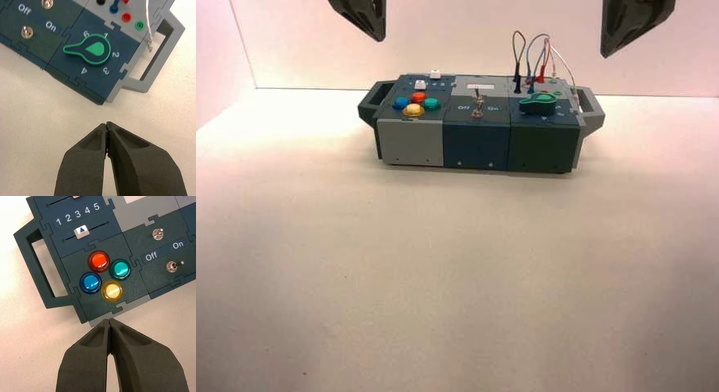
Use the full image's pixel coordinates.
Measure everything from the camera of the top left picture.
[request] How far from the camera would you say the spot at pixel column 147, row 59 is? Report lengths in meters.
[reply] 0.326 m
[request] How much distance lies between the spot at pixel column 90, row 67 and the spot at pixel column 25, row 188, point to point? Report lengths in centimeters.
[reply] 24.9 cm
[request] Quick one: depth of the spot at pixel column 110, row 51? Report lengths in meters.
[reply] 0.244 m
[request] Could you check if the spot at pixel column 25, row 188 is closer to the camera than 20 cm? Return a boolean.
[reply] false
